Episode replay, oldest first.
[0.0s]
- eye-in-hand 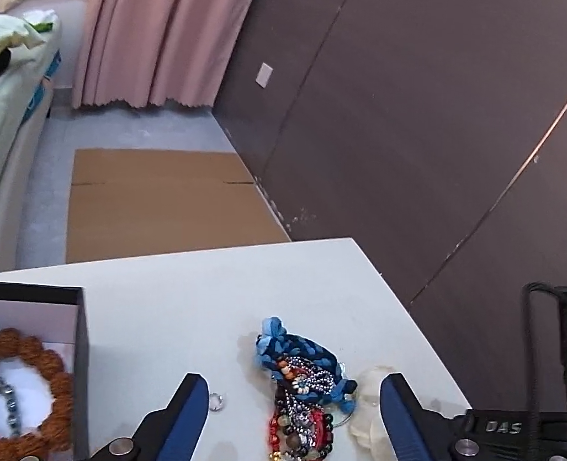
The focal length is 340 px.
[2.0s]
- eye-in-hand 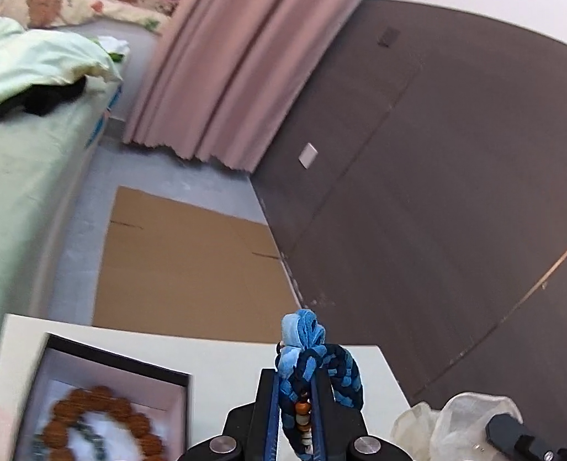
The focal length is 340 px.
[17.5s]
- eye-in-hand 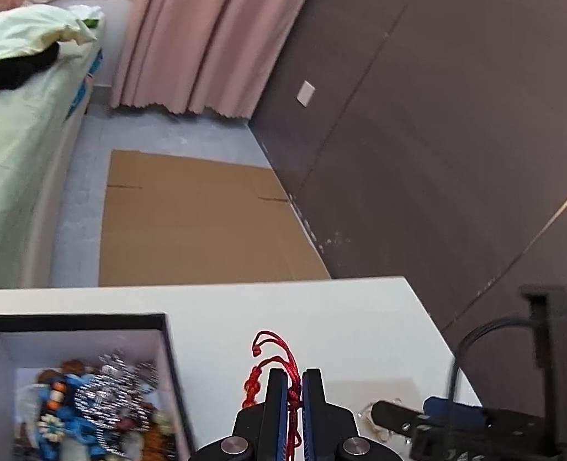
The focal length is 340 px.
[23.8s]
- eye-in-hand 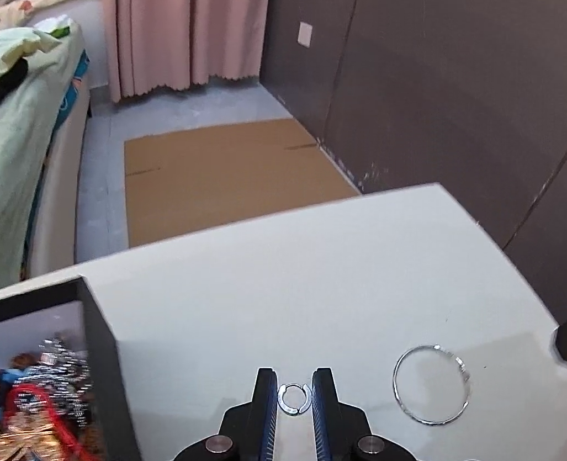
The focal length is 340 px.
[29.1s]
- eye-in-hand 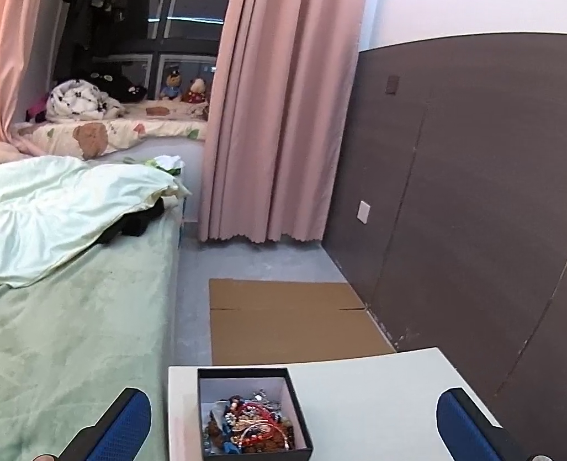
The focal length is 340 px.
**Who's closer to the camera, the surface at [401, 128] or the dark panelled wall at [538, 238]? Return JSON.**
{"answer": "dark panelled wall at [538, 238]"}

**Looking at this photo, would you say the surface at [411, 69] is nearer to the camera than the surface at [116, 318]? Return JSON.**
{"answer": false}

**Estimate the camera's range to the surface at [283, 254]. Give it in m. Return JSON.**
{"answer_m": 1.873}

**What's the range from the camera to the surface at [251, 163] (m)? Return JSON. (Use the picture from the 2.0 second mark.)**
{"answer_m": 1.753}

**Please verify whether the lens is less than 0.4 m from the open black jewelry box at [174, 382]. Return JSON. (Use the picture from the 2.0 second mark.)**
{"answer": true}

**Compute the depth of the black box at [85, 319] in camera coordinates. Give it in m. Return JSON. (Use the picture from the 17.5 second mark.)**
{"answer_m": 0.156}

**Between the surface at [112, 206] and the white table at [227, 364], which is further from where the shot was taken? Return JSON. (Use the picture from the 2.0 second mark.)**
{"answer": "surface at [112, 206]"}

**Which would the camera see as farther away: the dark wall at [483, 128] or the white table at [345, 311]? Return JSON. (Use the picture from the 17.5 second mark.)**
{"answer": "dark wall"}

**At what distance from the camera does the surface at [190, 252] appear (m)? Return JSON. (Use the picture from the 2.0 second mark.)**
{"answer_m": 1.127}

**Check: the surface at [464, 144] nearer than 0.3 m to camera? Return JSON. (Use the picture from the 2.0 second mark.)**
{"answer": false}

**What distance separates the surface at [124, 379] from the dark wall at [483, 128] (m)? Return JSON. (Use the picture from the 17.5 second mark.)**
{"answer_m": 0.798}

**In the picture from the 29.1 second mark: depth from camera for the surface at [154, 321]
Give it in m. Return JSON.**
{"answer_m": 0.510}

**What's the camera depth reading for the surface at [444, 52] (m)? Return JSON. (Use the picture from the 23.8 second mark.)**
{"answer_m": 0.627}

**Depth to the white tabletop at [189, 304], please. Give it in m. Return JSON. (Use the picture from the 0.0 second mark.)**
{"answer_m": 0.252}

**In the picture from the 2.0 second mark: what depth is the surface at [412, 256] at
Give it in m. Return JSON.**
{"answer_m": 0.847}

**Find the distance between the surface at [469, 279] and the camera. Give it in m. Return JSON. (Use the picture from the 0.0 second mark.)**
{"answer_m": 0.603}

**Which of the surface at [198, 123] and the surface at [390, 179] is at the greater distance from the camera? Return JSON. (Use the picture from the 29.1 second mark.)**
{"answer": "surface at [198, 123]"}

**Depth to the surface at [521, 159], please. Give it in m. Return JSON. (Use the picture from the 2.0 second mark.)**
{"answer_m": 0.641}

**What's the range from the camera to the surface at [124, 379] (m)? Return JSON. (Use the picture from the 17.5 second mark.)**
{"answer_m": 0.165}

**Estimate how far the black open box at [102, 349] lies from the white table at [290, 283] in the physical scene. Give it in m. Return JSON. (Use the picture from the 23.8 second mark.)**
{"answer_m": 0.121}

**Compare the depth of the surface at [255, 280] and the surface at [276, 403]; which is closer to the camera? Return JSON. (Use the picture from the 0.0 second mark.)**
{"answer": "surface at [276, 403]"}

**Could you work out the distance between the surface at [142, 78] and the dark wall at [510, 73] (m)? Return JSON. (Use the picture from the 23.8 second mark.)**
{"answer_m": 1.372}

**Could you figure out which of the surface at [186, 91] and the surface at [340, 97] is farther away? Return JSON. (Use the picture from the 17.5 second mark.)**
{"answer": "surface at [186, 91]"}

